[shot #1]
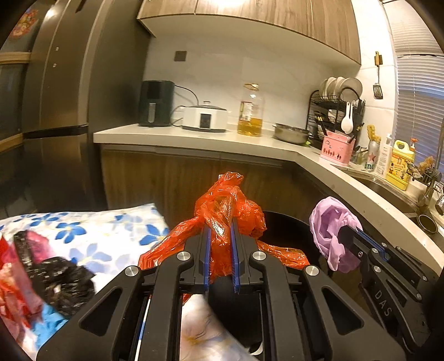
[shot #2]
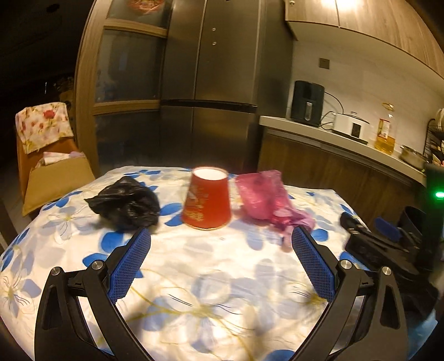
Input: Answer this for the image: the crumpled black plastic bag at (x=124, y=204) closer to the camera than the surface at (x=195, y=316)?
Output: no
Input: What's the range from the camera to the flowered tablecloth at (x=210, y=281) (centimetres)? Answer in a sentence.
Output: By my estimate, the flowered tablecloth at (x=210, y=281) is 17.2 centimeters from the camera.
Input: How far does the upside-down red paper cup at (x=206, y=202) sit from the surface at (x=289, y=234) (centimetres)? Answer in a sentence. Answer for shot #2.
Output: From the surface at (x=289, y=234) to the upside-down red paper cup at (x=206, y=202) it is 13.8 centimeters.
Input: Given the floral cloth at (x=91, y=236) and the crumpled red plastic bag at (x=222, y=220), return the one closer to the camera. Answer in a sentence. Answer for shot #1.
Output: Comparing the floral cloth at (x=91, y=236) and the crumpled red plastic bag at (x=222, y=220), the smaller distance from the camera belongs to the crumpled red plastic bag.
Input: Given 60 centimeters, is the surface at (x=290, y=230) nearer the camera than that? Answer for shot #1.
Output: yes
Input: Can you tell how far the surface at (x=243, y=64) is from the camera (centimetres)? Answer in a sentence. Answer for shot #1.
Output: The surface at (x=243, y=64) lies at roughly 103.5 centimeters from the camera.
